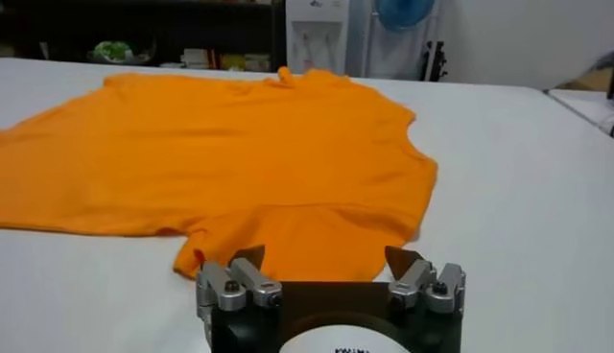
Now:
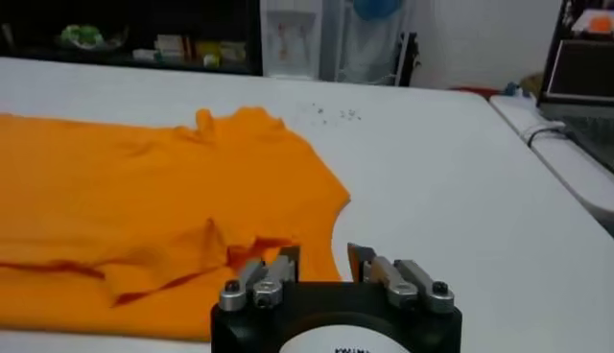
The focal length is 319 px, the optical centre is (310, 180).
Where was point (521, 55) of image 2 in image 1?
[555, 61]
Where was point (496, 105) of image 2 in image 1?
[558, 98]
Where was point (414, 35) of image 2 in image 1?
[442, 44]
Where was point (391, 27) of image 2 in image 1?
[417, 36]
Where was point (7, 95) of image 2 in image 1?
[41, 92]
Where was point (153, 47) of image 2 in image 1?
[180, 60]
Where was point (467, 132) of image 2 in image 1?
[534, 124]
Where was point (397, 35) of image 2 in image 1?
[423, 44]
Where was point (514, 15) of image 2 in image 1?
[547, 20]
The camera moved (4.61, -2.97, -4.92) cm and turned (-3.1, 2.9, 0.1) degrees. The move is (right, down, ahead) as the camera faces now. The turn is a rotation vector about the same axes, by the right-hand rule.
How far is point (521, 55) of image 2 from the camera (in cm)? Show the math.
Match in image 1: (555, 61)
Lens distortion: small
Without the rotation = (555, 61) rotated by (3.1, -2.9, -0.1) degrees = (535, 45)
Disparity in x = 535 - 521 = 14 px
Pixels from centre = 535 - 310 = 225 px
Depth = (focal length * move right - pixels from centre * move ahead) / disparity = (319 * 4.61 - 225 * (-4.92)) / 14 = (1470.59 - (-1107)) / 14 = 2577.59 / 14 = 184.1 cm
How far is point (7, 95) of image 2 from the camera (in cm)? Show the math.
Match in image 1: (41, 92)
Lens distortion: small
Without the rotation = (41, 92) rotated by (3.1, -2.9, -0.1) degrees = (7, 69)
Disparity in y = 69 - 95 = -26 px
Pixels from centre = 69 - 180 = -111 px
Depth = (focal length * move down - pixels from centre * move ahead) / disparity = (319 * (-2.97) - (-111) * (-4.92)) / (-26) = (-947.43 - 546.12) / (-26) = -1493.55 / (-26) = 57.4 cm
